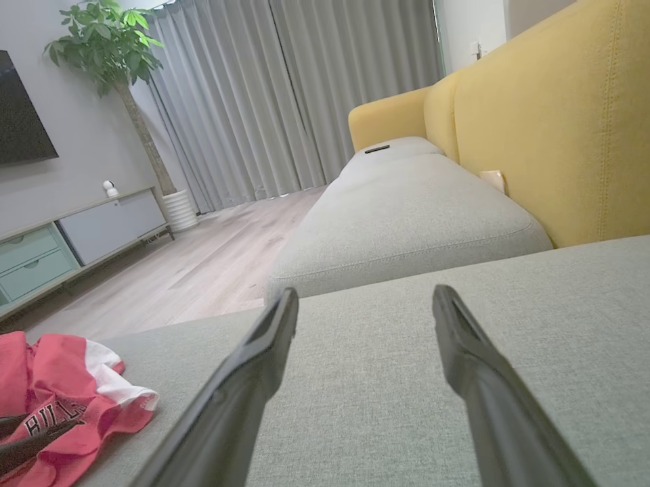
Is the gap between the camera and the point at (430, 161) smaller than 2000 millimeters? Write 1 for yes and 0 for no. 1
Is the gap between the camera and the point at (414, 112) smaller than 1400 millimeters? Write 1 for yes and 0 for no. 0
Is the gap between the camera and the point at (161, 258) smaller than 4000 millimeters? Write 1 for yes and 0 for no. 1
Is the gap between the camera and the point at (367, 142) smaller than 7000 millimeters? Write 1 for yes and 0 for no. 1
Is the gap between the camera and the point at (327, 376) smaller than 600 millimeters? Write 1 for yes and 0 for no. 1
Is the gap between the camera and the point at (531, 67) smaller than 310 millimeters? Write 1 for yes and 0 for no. 0
